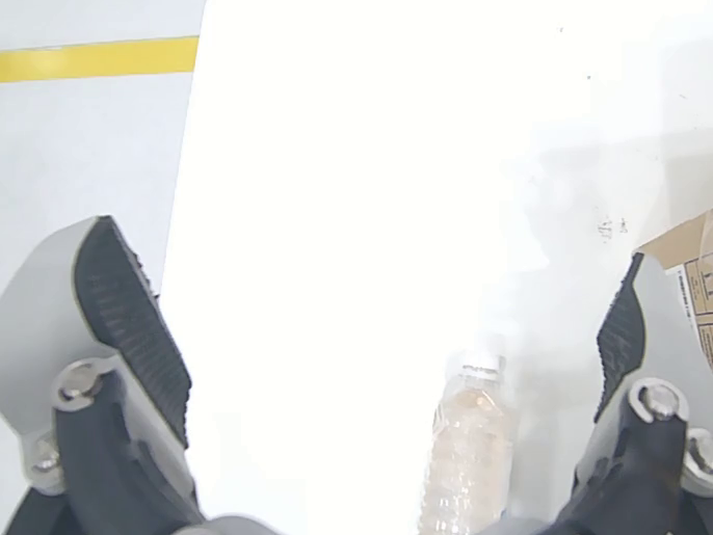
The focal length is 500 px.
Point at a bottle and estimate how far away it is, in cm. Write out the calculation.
Position in the image: (467, 456)
Edges: (429, 450), (511, 462)
Apparent span = sqrt((511 - 429)^2 + (462 - 450)^2) = 83 px
True span ≈ 6.7 cm
Distance = focal length * true span / apparent span = 500 * 6.7 / 83 = 40.4 cm
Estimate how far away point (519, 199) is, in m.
0.440
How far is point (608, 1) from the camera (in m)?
0.463
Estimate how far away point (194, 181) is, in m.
0.497
